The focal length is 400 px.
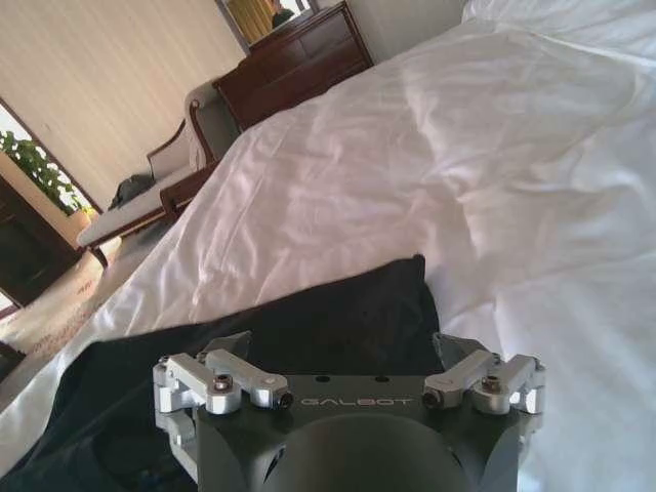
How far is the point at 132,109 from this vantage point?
3.753 metres

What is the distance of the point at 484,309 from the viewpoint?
342 millimetres

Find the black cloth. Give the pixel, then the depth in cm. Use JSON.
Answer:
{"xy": [308, 319], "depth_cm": 42.9}

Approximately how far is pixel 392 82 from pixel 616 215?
0.923 meters

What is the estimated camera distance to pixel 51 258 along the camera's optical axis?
4.575 m

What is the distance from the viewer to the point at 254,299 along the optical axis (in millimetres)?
557

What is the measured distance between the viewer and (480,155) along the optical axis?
1.855ft

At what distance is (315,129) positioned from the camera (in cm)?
114.3

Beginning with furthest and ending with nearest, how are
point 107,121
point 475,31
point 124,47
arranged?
1. point 107,121
2. point 124,47
3. point 475,31

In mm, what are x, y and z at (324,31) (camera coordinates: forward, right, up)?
(2842, 8, 1558)

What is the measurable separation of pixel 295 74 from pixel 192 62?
1093 mm

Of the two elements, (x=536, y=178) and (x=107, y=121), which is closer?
(x=536, y=178)

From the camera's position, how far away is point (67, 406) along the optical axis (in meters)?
0.506

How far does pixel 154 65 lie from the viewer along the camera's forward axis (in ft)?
11.562

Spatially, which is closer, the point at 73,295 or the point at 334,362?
the point at 334,362

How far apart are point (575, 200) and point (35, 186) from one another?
5715mm

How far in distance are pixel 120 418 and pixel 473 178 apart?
1.641 feet

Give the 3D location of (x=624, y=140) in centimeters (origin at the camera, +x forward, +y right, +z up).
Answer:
(40.8, 30.9, 11.2)
